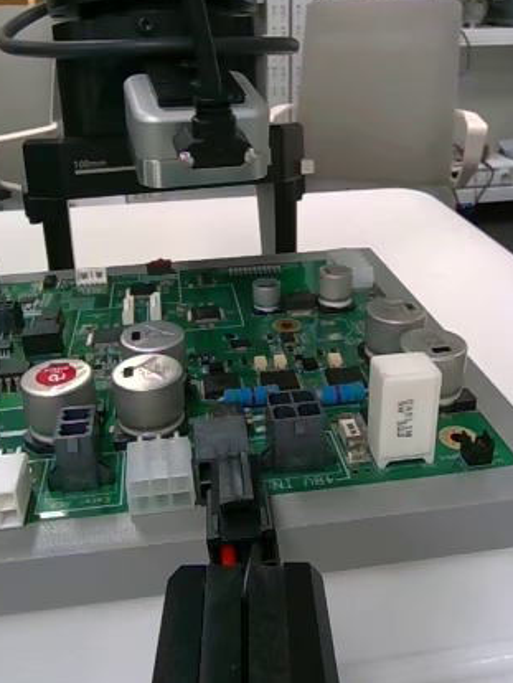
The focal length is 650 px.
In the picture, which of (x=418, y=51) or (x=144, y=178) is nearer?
(x=144, y=178)

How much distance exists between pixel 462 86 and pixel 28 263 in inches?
100.27

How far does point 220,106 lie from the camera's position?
17.3 cm

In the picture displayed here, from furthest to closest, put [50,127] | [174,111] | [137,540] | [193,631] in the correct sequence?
[50,127], [174,111], [137,540], [193,631]

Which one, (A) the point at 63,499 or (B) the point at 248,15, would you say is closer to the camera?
(A) the point at 63,499

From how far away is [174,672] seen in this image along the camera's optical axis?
92 mm

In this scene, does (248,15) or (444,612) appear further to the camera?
(248,15)

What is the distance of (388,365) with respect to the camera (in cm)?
14.8

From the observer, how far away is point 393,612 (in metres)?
0.16

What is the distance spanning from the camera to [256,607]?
0.10m

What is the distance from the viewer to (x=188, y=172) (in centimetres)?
18.6

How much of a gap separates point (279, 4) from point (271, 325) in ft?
7.63

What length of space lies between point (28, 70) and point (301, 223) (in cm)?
119.5

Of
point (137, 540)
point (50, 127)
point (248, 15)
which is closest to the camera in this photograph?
point (137, 540)

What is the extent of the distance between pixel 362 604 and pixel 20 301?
6.41 inches

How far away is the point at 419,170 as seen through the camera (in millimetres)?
1707

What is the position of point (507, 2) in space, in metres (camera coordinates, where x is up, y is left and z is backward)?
(1.369, -1.012, -2.489)

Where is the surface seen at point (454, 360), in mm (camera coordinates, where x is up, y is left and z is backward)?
(-5, -51, -168)

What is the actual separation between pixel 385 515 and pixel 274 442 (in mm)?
29

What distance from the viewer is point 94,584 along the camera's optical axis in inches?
5.47

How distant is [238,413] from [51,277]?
0.13 metres

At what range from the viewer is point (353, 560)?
144mm

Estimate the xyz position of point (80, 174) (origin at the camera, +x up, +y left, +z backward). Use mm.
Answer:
(65, 69, -247)
